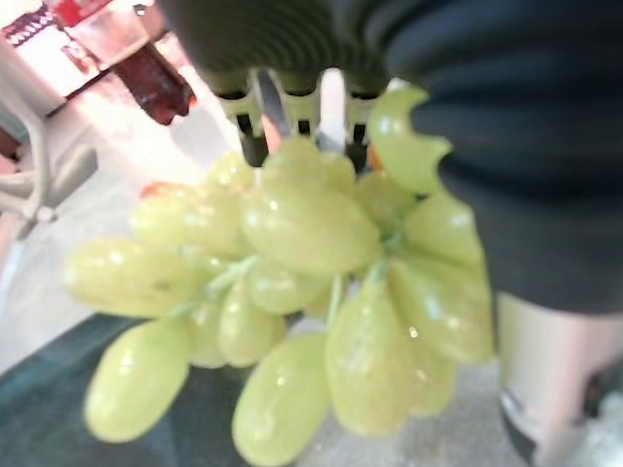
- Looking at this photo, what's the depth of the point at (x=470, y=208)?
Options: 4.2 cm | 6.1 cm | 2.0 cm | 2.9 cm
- 6.1 cm
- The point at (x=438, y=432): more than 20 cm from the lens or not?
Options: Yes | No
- Yes
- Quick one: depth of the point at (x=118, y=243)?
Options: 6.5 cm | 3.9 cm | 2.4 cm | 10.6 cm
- 10.6 cm
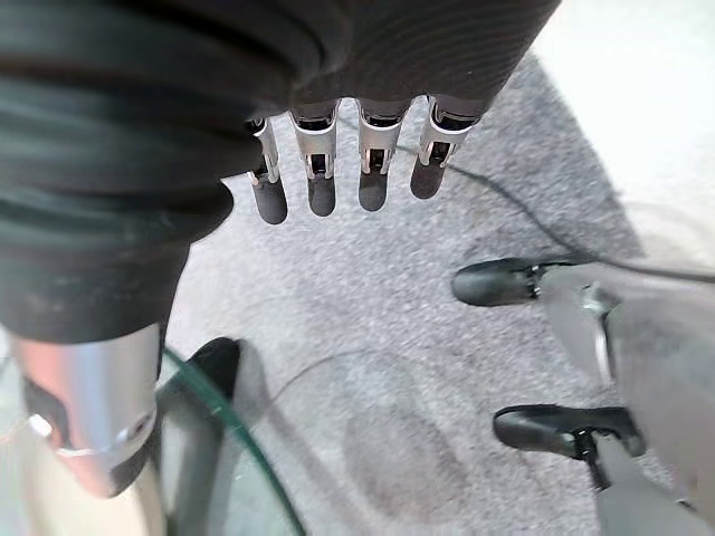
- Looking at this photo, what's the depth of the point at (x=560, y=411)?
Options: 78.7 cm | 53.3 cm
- 53.3 cm
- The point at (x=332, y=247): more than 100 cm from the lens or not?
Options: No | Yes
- No
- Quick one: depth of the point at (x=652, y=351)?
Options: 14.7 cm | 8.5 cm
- 14.7 cm
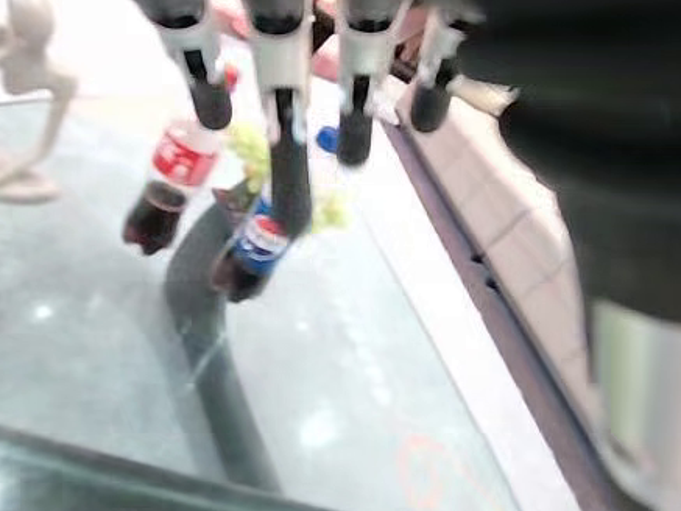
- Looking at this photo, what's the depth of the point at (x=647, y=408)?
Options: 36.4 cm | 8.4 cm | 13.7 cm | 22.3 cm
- 8.4 cm
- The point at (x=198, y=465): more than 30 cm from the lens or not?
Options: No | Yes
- Yes
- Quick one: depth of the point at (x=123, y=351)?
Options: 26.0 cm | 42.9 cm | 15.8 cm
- 42.9 cm
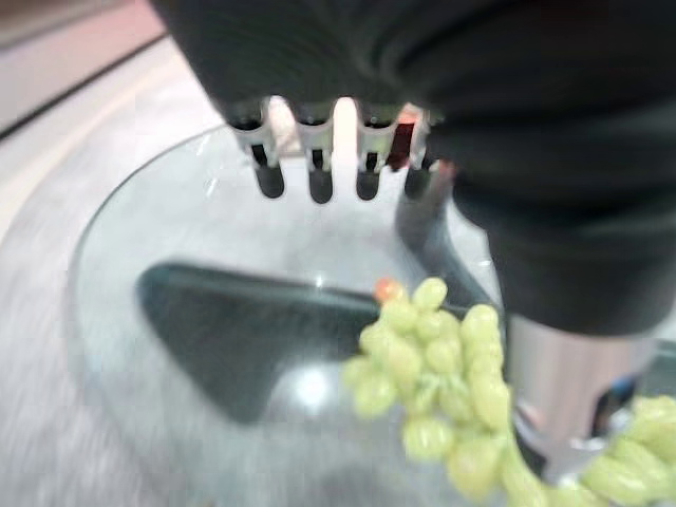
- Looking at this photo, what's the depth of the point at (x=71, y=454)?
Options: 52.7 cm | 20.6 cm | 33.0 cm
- 52.7 cm
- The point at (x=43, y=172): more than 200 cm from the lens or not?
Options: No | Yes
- No
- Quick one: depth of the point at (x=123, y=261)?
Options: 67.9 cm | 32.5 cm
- 32.5 cm
